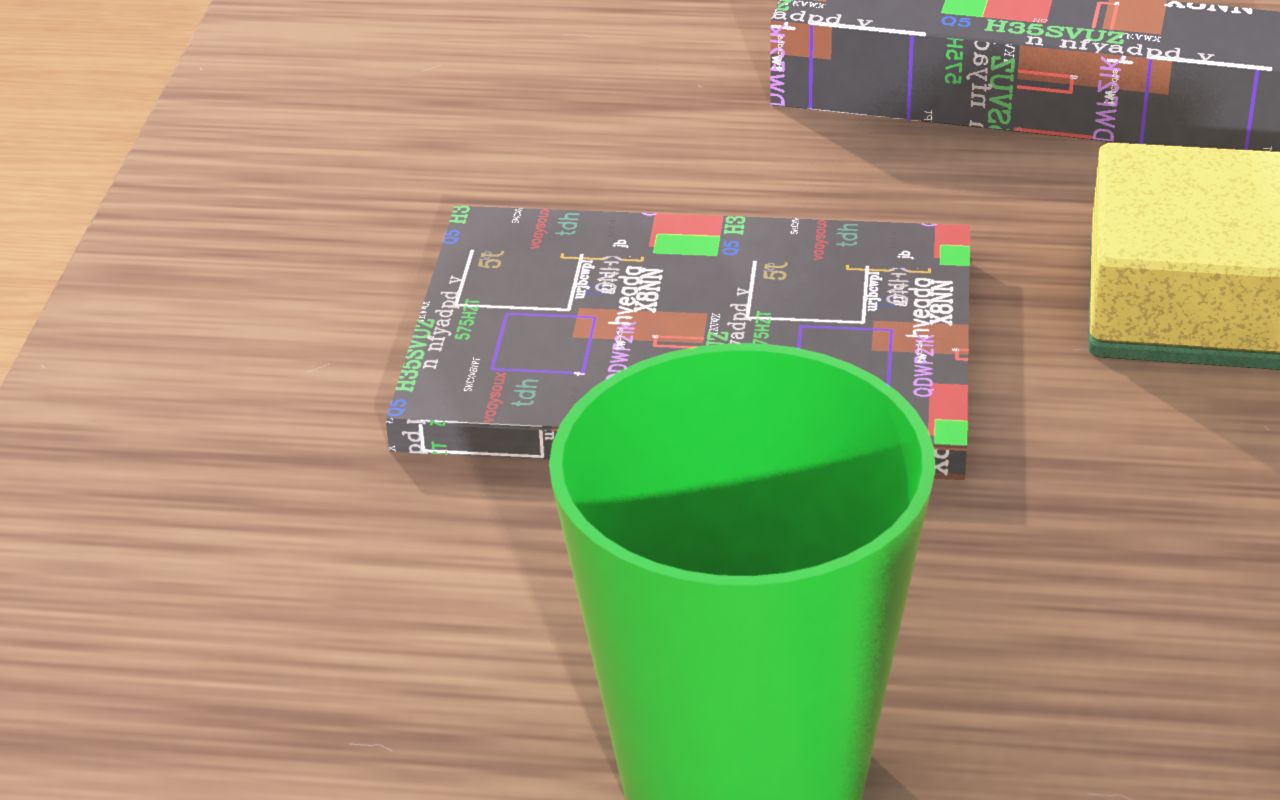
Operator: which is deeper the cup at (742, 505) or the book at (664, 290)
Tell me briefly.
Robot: Probably the book.
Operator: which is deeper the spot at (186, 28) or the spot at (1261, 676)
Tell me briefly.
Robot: Probably the spot at (186, 28).
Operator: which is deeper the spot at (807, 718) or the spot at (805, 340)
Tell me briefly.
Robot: Probably the spot at (805, 340).
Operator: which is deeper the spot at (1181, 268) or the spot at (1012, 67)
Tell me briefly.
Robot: Probably the spot at (1012, 67).
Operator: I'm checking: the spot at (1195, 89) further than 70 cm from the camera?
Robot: Yep.
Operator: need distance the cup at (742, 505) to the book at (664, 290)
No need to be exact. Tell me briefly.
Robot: approx 18 cm
